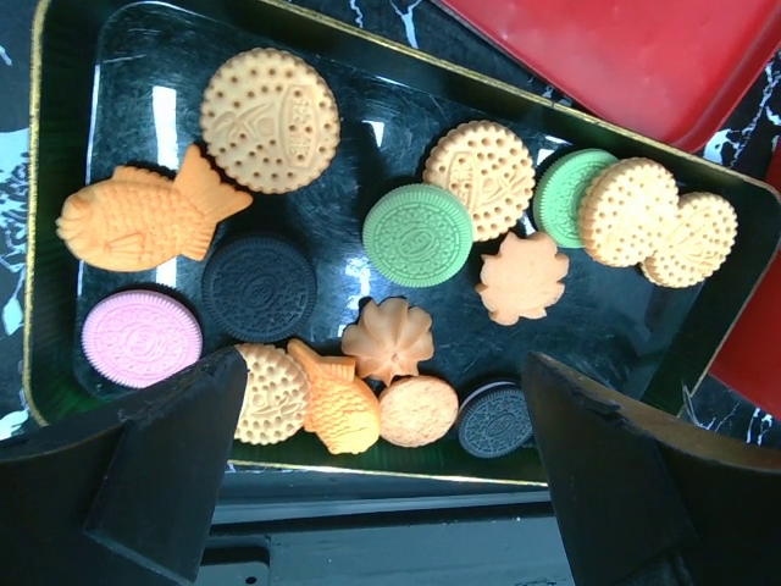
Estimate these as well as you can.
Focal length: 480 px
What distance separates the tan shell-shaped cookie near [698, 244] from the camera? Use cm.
approximately 22.8 cm

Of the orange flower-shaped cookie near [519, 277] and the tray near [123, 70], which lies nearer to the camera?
the tray

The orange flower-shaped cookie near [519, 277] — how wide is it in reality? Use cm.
approximately 4.0 cm

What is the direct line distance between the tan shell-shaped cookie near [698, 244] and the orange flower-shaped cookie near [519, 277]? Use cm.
approximately 9.5 cm

